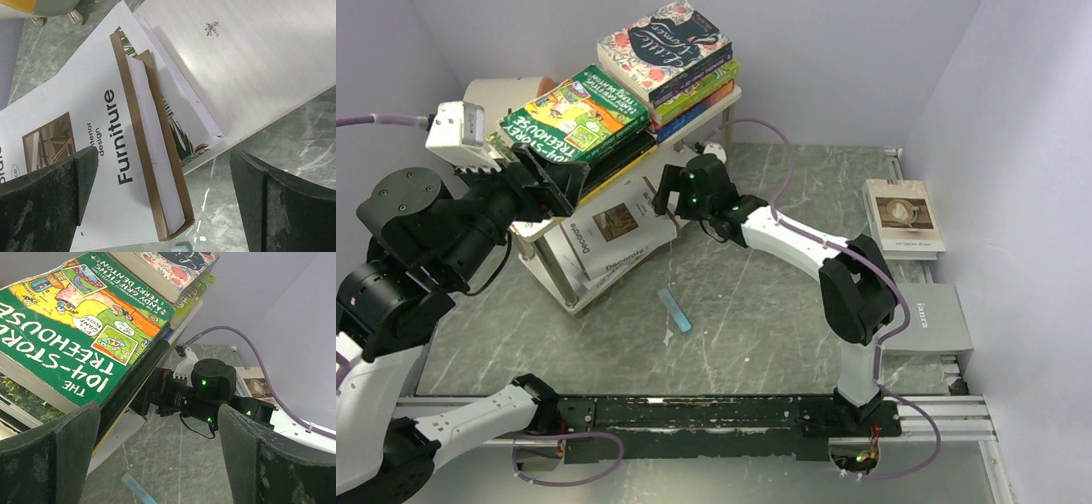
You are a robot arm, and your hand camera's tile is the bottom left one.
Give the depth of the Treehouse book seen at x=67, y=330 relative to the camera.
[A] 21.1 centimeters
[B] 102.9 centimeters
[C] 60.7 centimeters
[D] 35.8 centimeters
[A]
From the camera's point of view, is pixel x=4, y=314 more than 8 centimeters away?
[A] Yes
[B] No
[A]
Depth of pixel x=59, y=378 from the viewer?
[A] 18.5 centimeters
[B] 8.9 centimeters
[A]
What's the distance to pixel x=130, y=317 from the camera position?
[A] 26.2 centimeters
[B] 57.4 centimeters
[A]
